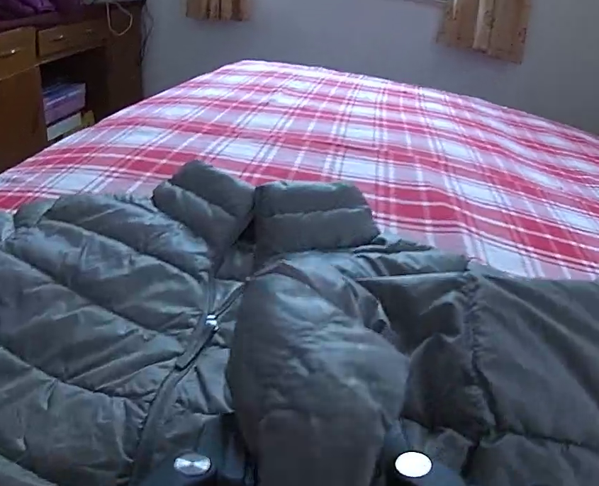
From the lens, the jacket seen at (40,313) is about 10 inches away.
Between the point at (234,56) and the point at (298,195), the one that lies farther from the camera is the point at (234,56).
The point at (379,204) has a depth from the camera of 19 inches.
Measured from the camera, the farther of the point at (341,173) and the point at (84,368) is the point at (341,173).
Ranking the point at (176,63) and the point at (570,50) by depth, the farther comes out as the point at (176,63).
